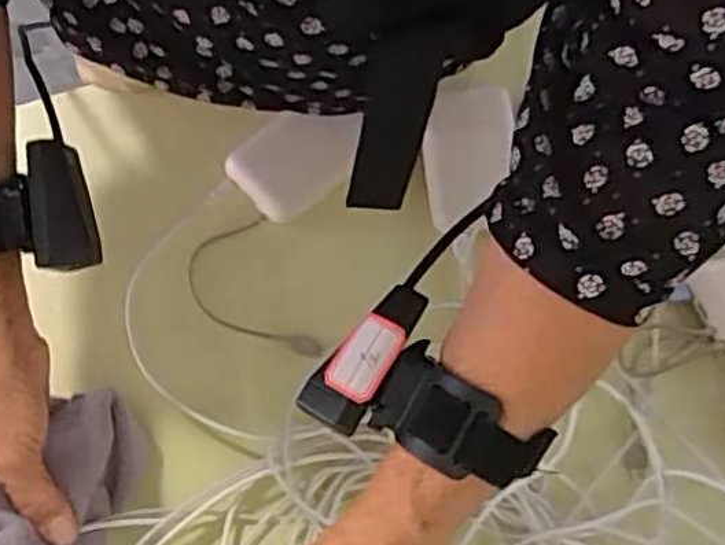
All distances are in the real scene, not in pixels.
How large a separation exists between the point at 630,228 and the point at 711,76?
5.6cm

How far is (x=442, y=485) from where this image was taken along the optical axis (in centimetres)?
33.3

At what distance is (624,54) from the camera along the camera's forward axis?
12.18 inches

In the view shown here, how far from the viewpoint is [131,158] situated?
0.59m

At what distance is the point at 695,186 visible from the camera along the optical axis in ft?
1.03

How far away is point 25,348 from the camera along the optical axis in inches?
17.35

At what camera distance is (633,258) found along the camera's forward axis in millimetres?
318

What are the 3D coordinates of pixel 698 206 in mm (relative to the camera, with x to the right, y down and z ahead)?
(115, -22, 316)

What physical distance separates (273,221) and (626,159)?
0.30 m

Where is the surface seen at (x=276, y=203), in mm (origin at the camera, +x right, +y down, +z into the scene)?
(-60, -45, 567)

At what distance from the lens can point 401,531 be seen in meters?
0.33

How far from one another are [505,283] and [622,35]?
97 mm

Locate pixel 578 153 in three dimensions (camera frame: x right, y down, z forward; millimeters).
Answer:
(78, -44, 330)

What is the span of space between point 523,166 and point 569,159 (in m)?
0.02

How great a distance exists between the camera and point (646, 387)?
0.57 m

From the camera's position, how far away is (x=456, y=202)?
1.953 feet
